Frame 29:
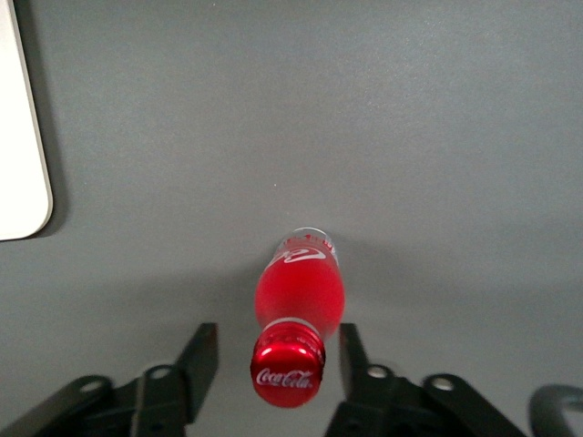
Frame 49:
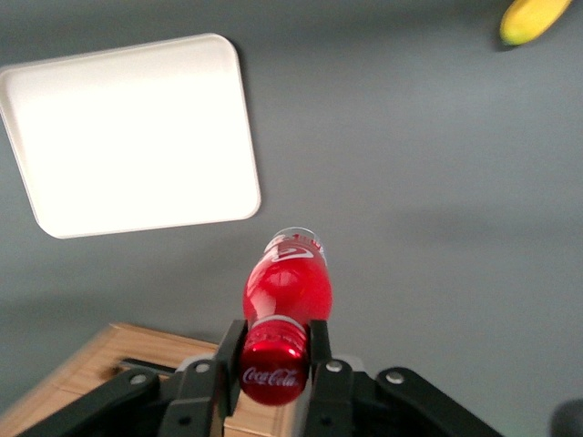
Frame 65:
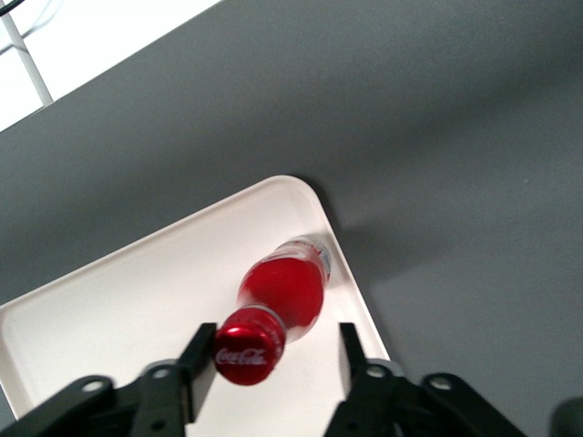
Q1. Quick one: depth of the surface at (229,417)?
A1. roughly 332 millimeters

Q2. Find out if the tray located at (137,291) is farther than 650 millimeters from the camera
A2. no

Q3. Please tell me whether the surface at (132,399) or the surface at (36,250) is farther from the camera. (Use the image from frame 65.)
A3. the surface at (36,250)

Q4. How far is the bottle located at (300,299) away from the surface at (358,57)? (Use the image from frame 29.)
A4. roughly 209 millimeters

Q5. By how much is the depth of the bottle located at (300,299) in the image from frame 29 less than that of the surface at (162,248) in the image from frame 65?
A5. 161 millimeters

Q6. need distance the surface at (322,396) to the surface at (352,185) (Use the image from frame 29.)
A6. roughly 193 millimeters

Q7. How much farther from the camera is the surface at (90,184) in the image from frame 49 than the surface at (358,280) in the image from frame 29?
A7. 248 millimeters

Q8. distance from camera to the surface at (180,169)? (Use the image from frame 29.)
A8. roughly 301 millimeters

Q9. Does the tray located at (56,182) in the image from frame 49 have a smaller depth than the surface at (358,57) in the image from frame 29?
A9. no

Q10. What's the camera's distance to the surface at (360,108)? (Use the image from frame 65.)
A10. roughly 302 millimeters

